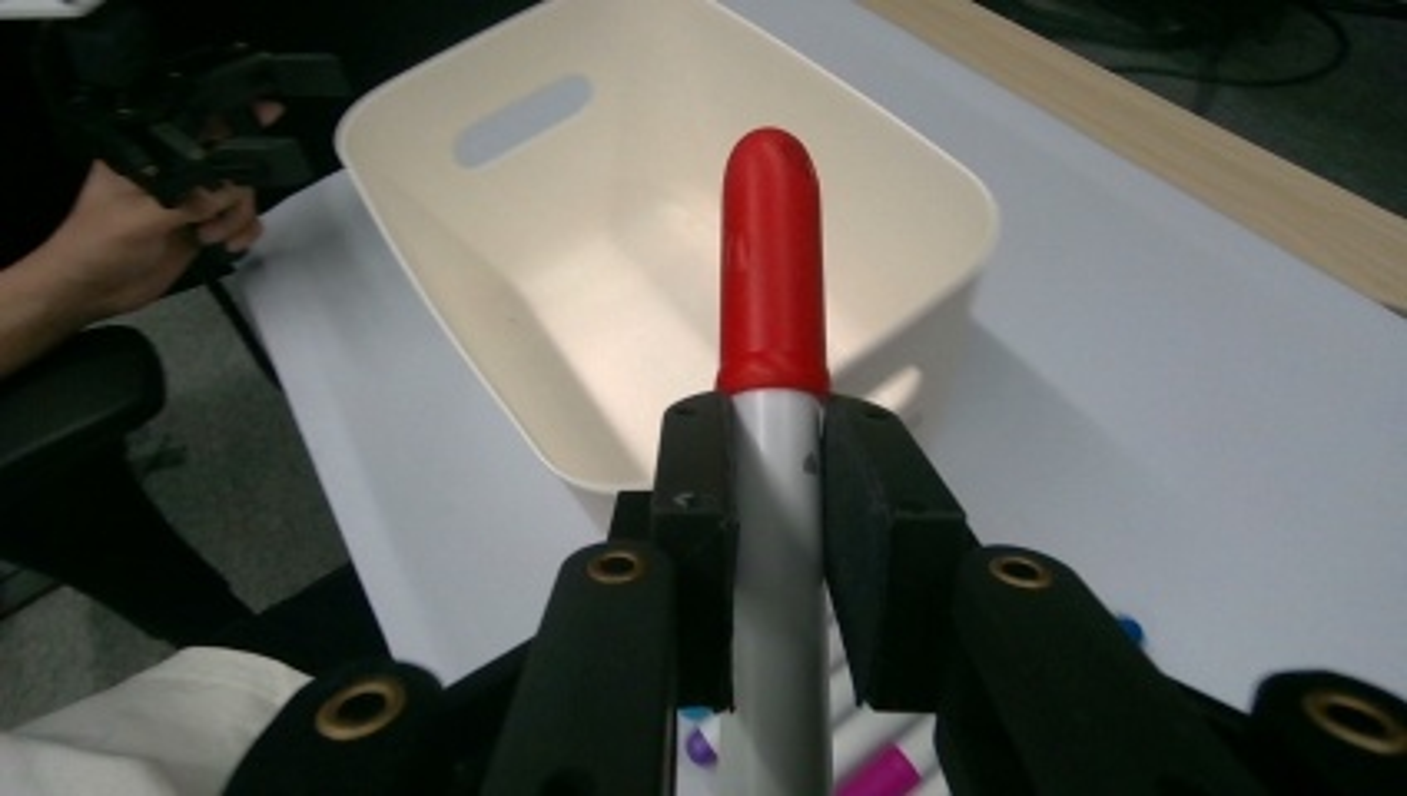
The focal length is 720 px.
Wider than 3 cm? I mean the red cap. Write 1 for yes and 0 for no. 0
